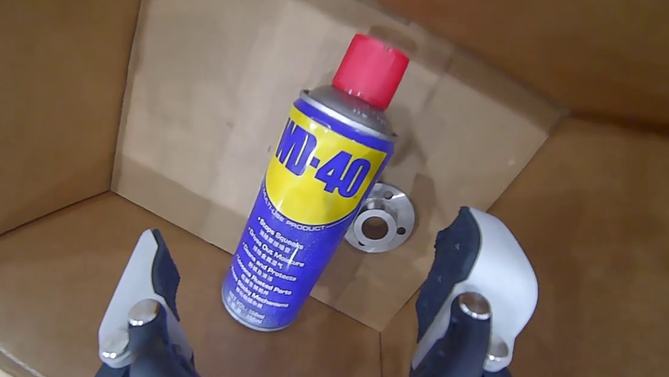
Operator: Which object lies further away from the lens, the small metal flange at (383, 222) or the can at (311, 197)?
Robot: the small metal flange
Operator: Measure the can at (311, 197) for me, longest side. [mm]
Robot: 195 millimetres
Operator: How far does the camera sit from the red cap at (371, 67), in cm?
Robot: 14.3 centimetres
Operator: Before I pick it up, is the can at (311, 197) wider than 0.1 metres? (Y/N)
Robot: N
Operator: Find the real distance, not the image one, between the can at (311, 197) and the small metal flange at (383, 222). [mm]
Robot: 72 millimetres
